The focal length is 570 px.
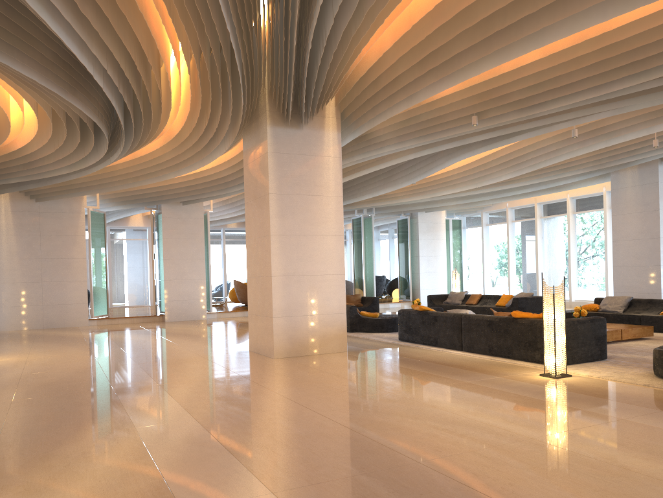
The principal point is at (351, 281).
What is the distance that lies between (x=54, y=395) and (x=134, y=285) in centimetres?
1870

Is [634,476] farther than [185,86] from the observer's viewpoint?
No

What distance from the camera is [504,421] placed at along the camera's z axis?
468cm

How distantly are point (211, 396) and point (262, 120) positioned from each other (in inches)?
182

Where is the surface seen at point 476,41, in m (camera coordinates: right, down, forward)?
(1.34, -2.56, 6.12)

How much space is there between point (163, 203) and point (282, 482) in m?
14.9

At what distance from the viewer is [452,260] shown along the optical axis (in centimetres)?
2270

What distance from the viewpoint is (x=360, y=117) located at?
29.6 feet

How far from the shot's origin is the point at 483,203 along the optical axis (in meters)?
19.3

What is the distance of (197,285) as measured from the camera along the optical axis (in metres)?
17.7

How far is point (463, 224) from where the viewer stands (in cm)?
2315

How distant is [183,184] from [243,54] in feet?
32.0

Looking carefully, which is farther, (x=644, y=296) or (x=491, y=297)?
(x=491, y=297)

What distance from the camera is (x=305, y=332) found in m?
8.95

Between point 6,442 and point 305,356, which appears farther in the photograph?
point 305,356

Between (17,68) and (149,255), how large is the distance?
18.7 meters

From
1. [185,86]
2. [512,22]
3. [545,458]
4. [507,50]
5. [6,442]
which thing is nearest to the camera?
[545,458]

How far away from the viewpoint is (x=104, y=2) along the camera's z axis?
5.39 meters

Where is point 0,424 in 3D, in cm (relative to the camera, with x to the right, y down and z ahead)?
(-310, 126, 509)

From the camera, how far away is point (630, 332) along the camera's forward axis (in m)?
9.40

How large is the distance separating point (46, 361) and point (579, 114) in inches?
359

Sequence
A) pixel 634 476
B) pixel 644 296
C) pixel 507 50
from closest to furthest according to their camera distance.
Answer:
pixel 634 476
pixel 507 50
pixel 644 296

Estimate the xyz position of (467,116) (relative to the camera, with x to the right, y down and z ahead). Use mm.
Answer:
(1836, -2626, 9109)
